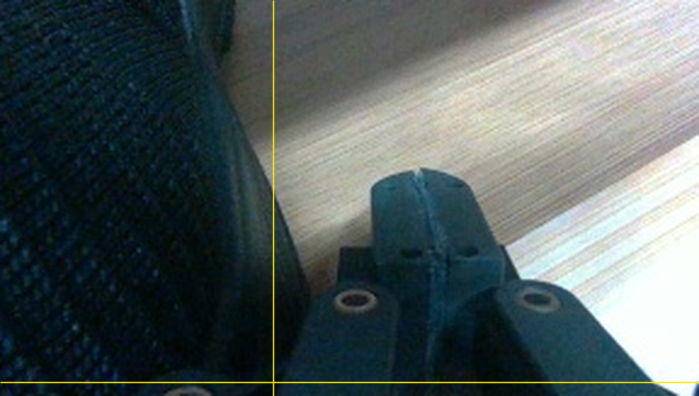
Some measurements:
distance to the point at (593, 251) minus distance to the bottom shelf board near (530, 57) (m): -0.04
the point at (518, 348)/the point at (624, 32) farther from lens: point at (624, 32)
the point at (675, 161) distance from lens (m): 0.12
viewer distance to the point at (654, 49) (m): 0.15
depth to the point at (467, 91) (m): 0.14
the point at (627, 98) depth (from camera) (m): 0.14
